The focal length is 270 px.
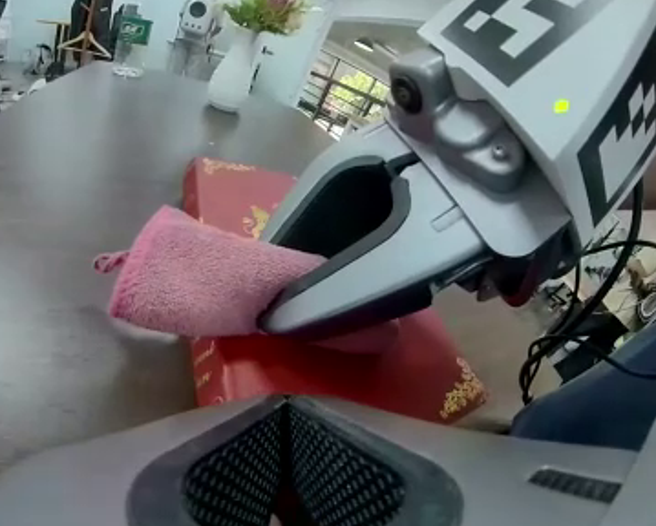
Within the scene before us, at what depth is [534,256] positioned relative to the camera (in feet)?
0.351

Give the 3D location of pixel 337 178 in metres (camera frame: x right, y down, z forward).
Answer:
(0.005, -0.045, 0.144)

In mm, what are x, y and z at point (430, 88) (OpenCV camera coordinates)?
(48, -78, 111)

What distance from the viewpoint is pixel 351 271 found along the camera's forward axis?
0.124 metres

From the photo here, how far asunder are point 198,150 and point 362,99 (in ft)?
16.798

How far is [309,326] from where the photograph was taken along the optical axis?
126mm

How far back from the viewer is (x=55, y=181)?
18.4 centimetres

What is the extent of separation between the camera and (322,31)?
4.149m

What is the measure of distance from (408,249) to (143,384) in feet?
0.489

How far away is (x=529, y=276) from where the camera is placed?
0.119 m

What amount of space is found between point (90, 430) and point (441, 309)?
0.349m

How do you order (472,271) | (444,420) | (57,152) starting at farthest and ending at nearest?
(57,152), (444,420), (472,271)

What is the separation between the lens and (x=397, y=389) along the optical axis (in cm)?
14.3

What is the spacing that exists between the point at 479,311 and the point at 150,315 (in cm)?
41.1

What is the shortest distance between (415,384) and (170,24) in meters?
4.678

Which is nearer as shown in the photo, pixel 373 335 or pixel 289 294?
pixel 289 294

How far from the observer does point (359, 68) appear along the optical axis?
4.738 meters

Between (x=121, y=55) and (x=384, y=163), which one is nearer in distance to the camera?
(x=384, y=163)

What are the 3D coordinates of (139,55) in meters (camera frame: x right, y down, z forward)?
(-0.495, -0.574, 0.536)

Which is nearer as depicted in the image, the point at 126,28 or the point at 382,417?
the point at 382,417

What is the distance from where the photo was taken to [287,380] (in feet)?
0.392

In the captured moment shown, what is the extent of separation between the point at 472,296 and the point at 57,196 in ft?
1.737

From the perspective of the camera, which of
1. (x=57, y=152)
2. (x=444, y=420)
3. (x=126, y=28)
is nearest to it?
(x=444, y=420)
